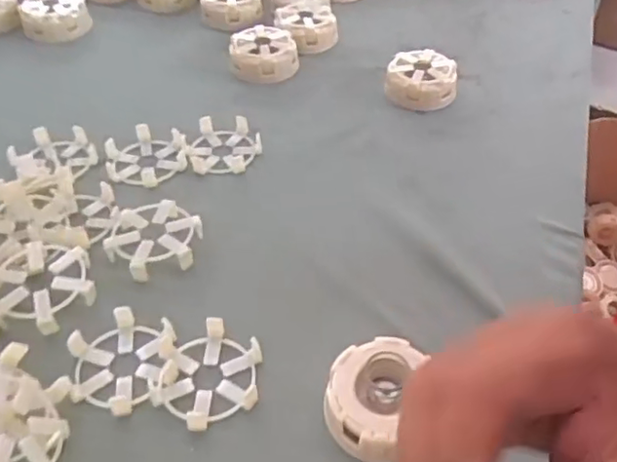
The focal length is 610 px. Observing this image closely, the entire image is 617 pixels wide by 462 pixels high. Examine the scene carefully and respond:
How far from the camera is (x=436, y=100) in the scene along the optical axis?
517mm

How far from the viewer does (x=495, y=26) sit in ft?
2.04

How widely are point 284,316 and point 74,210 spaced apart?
0.552ft

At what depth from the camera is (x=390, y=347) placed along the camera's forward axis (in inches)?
12.95

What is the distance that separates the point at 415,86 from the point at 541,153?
11.7 centimetres

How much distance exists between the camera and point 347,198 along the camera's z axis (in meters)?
0.45

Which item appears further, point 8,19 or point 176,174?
point 8,19

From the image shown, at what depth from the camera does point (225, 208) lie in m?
0.44

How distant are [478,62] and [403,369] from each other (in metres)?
0.36

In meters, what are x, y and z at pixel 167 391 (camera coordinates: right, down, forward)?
(-0.074, 0.085, 0.332)

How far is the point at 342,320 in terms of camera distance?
1.202 feet

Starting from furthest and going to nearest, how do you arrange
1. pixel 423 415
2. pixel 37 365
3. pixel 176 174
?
pixel 176 174 > pixel 37 365 > pixel 423 415

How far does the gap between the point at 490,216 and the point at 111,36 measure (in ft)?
1.27

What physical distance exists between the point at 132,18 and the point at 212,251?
317mm

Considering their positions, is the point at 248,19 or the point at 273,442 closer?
the point at 273,442

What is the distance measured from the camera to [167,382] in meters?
0.34

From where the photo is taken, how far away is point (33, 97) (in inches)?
21.69

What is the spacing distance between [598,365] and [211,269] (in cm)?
26.2

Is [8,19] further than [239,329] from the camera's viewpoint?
Yes

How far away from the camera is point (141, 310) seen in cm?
36.6

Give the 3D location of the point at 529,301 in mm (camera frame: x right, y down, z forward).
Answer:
(139, 44, 375)

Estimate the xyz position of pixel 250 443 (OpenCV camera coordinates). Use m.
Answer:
(-0.029, 0.107, 0.313)

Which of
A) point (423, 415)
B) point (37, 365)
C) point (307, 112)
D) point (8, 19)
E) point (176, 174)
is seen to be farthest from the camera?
point (8, 19)
